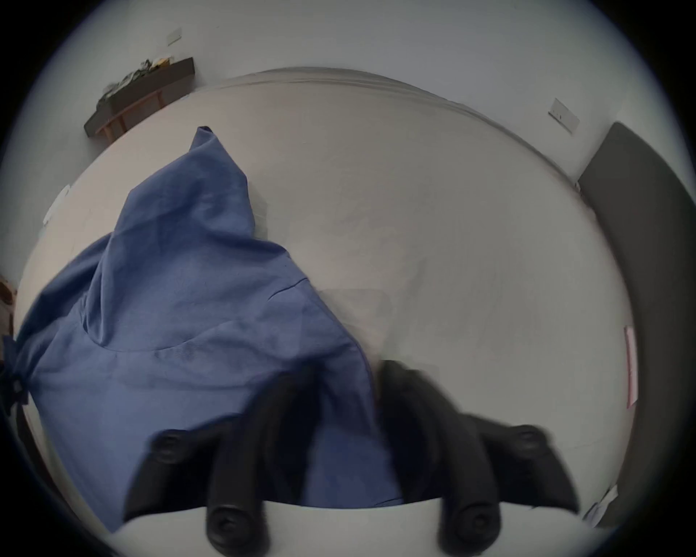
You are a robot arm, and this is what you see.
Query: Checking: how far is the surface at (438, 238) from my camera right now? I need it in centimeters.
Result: Roughly 16.1cm from the viewpoint.
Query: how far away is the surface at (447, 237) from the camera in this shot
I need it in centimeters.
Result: 16.3cm.
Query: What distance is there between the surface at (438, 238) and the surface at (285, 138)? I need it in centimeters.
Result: Around 22.3cm, point to point.
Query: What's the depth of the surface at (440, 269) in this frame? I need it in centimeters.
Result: I'd say 14.6cm.
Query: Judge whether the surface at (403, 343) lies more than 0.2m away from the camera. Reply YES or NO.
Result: NO.
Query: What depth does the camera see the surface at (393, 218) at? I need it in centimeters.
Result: It's about 16.5cm away.
